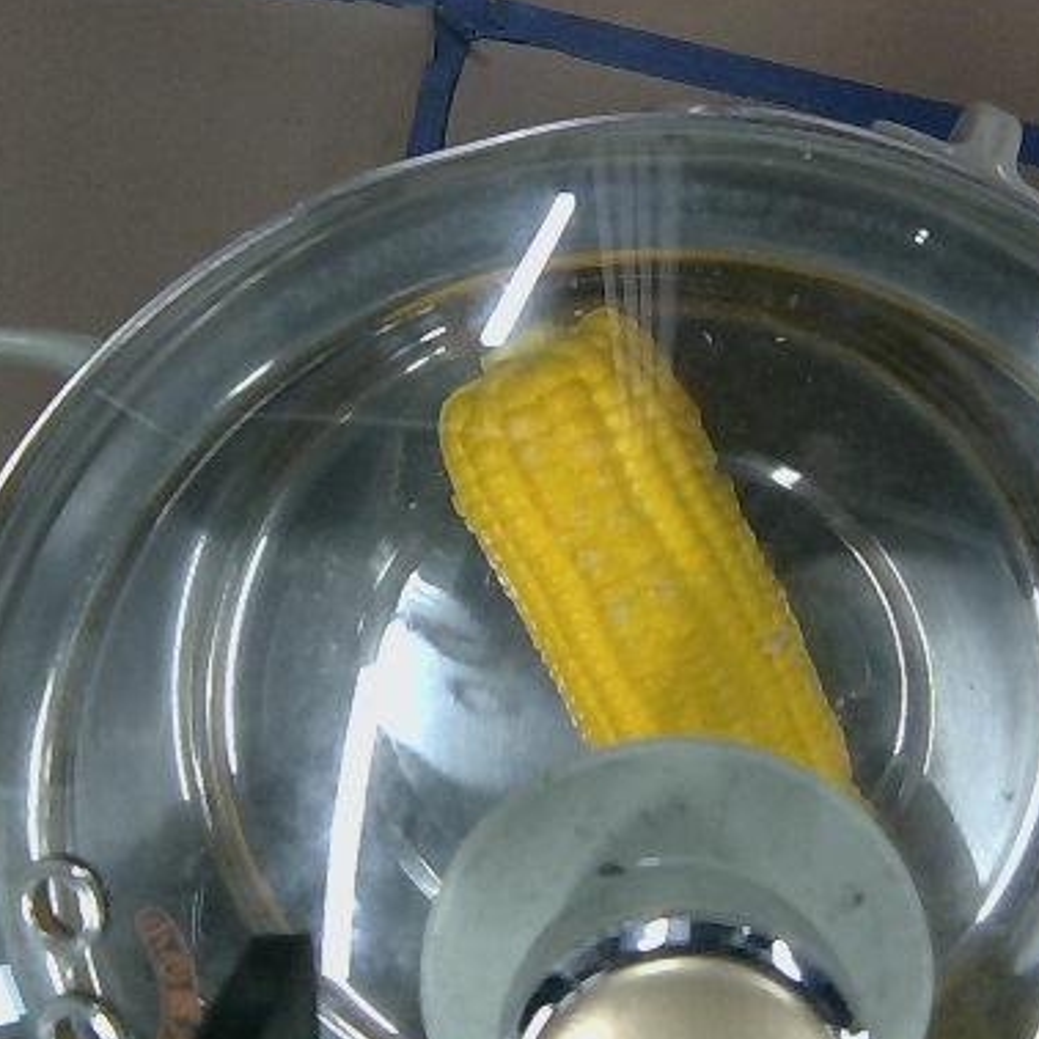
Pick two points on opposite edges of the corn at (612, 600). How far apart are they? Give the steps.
Real size: about 4.7 cm
Edges: (534, 638), (750, 536)
Size in the image = sqrt((750 - 534)^2 + (638 - 536)^2) = 239 px
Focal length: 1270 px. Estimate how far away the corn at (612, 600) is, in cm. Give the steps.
Depth = focal length * real size / size in the image = 1270 * 4.7 / 239 = 25.0 cm
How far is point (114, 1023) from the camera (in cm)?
22.4
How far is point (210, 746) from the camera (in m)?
0.265
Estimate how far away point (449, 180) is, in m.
0.195
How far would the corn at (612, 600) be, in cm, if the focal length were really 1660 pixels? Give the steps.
Depth = focal length * real size / size in the image = 1660 * 4.7 / 239 = 32.6 cm
